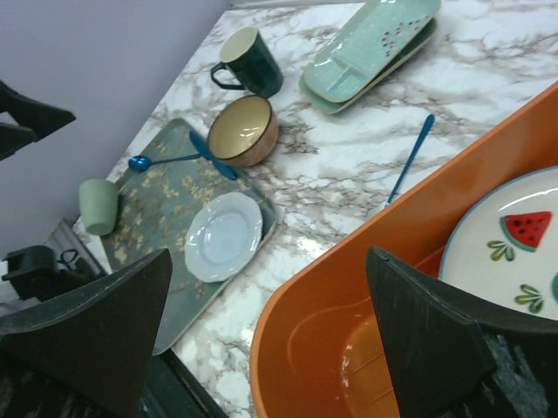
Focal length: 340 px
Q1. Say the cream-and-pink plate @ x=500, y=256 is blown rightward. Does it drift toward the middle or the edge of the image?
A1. the edge

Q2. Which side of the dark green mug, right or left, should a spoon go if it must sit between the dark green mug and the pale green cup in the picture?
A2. left

